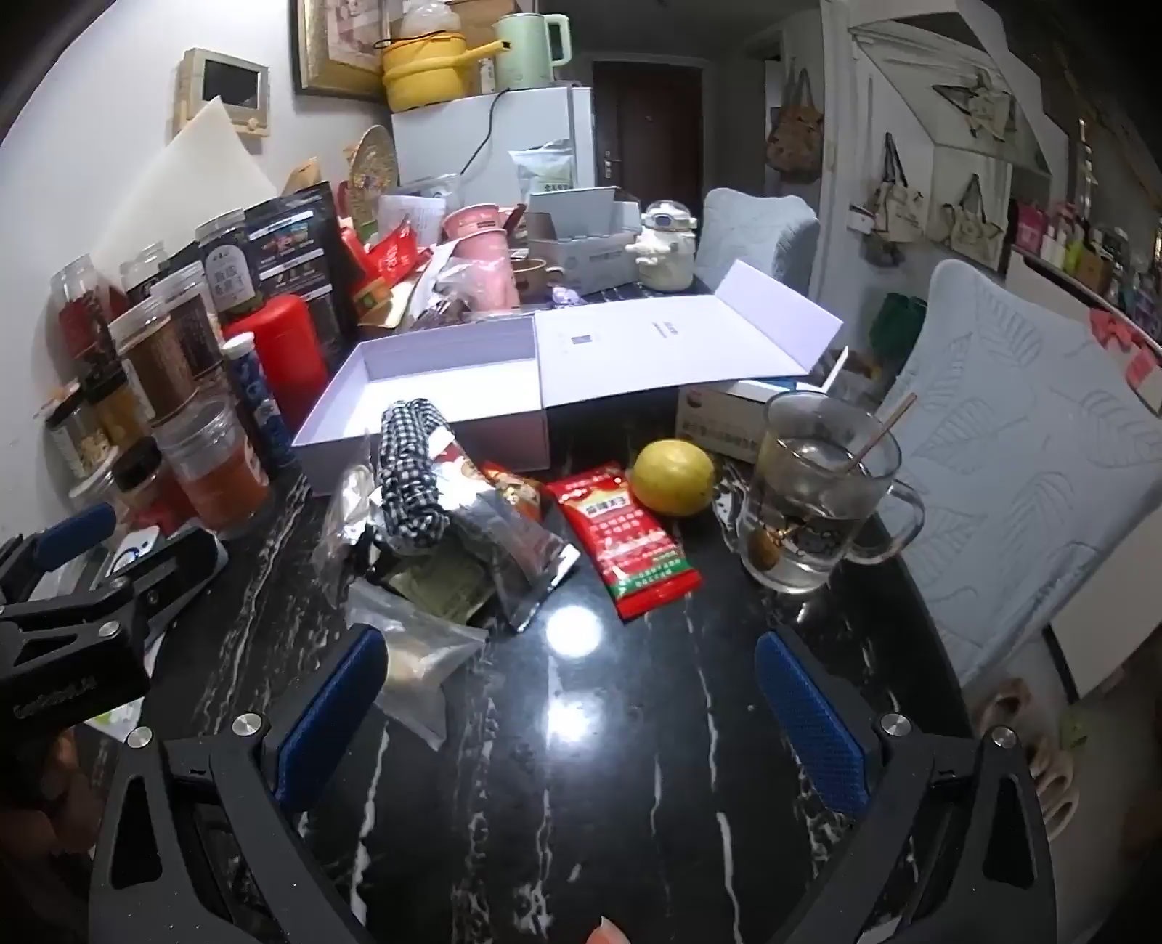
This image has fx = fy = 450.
Would the lemon at pixel (672,476) be too wide for fingers opened to 0.03 meters? (yes/no)
Answer:
Yes
From the viewpoint of the camera, is the black-and-white checked cloth at pixel (413,515) to the right or left of the lemon at pixel (672,476)?
Answer:
Left
With the black-and-white checked cloth at pixel (413,515) as reference, answer right or left: where is the red snack packet at pixel (647,571) in the image?
Answer:
Right
